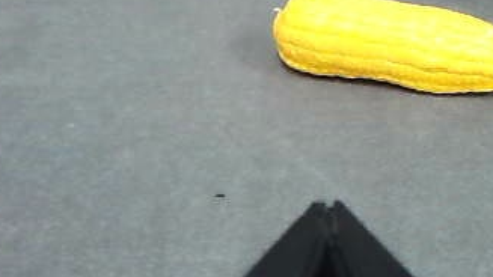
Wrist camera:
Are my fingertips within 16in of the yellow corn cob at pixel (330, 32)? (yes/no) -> Yes
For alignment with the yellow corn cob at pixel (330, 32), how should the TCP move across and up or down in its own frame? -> Right 0.1in, down 1.1in
